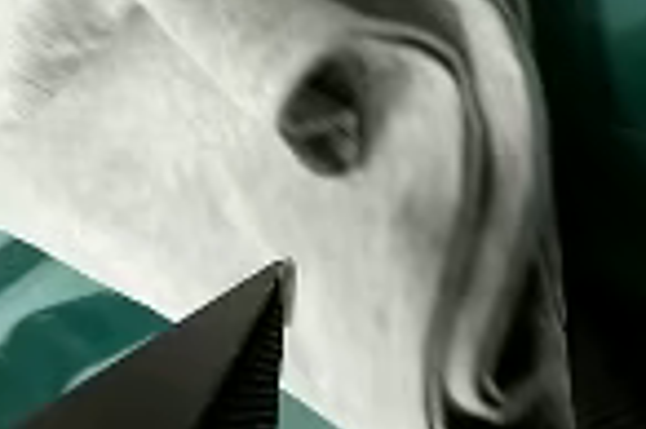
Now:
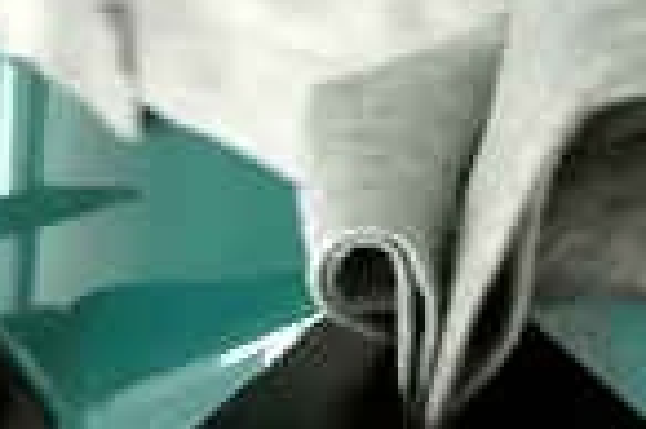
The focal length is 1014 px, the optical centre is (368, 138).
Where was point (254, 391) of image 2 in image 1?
on the gripper
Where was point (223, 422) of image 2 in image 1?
on the gripper
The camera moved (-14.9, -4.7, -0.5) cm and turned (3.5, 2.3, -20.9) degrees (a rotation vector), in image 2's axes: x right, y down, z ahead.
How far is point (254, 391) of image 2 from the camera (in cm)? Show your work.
Match in image 1: it moves with the camera, so can't triangulate
Depth by eye ≈ 11.8 cm
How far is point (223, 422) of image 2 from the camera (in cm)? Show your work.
Match in image 1: it moves with the camera, so can't triangulate
Depth by eye ≈ 10.8 cm
